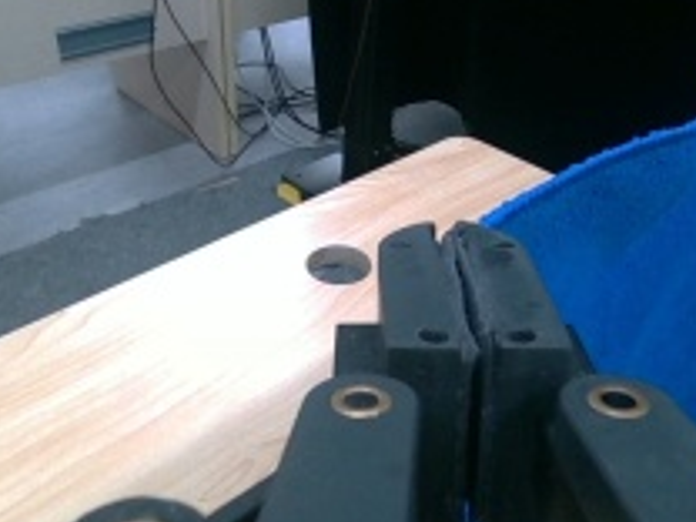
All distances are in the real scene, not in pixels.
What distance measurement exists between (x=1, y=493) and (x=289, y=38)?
7.081 ft

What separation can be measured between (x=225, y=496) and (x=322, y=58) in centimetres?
139.0

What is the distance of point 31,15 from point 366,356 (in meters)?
1.51

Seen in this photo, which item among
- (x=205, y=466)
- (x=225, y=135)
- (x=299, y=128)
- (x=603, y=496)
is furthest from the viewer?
(x=299, y=128)

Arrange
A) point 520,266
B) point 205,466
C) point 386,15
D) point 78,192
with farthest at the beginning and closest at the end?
point 78,192, point 386,15, point 205,466, point 520,266

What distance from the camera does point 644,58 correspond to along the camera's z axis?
133.6 cm

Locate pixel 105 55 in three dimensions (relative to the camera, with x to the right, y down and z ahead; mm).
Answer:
(-507, -432, 1527)

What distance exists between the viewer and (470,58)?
1635 mm

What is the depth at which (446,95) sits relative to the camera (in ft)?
5.73

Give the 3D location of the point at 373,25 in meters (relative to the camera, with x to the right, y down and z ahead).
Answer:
(0.055, -0.509, 1.551)

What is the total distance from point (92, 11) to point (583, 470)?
1.59 m

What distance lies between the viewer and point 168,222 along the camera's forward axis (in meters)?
1.61

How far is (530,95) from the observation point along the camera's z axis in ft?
5.15

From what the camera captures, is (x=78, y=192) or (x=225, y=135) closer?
(x=78, y=192)

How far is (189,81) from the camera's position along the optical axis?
180.0 centimetres

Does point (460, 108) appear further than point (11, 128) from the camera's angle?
No

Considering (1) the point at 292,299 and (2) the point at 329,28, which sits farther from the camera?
(2) the point at 329,28

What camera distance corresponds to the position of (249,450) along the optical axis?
0.41m

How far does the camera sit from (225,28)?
1.67 metres

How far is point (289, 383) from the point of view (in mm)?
453

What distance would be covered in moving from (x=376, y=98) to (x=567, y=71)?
43.2 centimetres

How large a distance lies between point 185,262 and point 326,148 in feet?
4.62

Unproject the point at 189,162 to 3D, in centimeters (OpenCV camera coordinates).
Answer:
(-39.5, -24.8, 182.7)
